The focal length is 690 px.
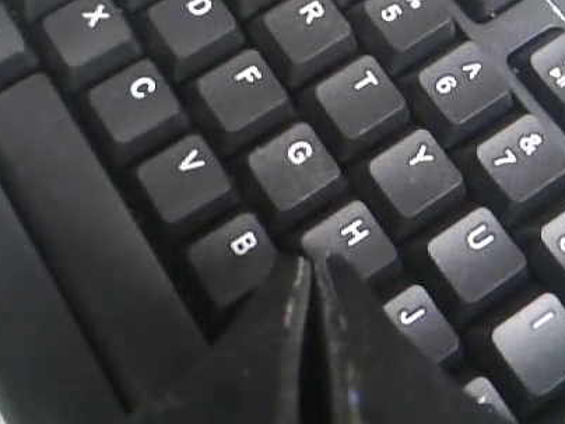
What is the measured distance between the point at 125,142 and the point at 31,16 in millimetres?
35

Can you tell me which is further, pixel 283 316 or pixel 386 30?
pixel 386 30

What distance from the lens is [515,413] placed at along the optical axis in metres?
0.125

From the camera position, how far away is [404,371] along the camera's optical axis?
0.079 m

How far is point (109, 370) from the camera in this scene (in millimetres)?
131

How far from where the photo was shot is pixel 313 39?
5.43 inches

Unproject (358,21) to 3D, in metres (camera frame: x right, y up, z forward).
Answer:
(0.016, 0.040, 0.141)

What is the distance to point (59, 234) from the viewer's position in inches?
5.24

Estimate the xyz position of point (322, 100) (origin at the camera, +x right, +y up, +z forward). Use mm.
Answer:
(8, 22, 135)

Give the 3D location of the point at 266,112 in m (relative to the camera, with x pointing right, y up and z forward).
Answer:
(-0.003, 0.020, 0.135)

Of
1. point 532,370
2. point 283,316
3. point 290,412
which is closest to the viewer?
point 290,412

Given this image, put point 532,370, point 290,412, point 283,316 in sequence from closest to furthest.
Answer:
point 290,412, point 283,316, point 532,370

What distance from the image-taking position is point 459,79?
135 millimetres

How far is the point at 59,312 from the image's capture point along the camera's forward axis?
132mm

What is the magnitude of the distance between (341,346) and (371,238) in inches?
1.83

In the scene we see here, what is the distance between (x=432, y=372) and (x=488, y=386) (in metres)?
0.050

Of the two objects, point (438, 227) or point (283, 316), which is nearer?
point (283, 316)

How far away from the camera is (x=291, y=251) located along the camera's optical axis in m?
0.131

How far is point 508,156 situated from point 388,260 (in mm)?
31

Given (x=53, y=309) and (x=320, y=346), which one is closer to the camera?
(x=320, y=346)

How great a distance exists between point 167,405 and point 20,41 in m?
0.097

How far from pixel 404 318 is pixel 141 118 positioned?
0.207 feet

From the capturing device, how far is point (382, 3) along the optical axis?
0.456 ft
